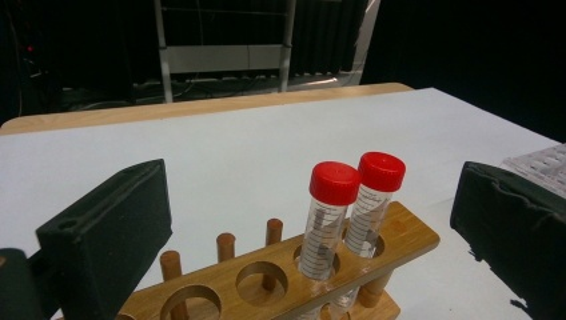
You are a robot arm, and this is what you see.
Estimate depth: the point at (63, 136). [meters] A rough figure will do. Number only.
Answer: 0.35
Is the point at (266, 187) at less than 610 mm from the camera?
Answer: yes
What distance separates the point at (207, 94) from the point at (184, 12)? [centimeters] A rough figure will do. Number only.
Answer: 52
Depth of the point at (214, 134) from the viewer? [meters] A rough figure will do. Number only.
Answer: 0.40
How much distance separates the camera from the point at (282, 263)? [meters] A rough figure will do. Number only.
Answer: 0.14
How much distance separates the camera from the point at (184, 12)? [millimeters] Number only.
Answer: 1742
